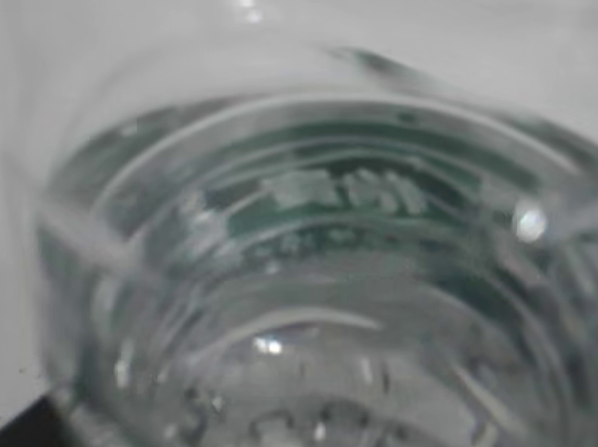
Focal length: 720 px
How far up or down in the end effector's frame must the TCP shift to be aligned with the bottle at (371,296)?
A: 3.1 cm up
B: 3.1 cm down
B: 3.1 cm down
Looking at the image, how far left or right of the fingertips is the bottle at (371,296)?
0.9 cm right
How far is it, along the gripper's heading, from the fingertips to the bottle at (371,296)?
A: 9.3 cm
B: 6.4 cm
B: 6.4 cm
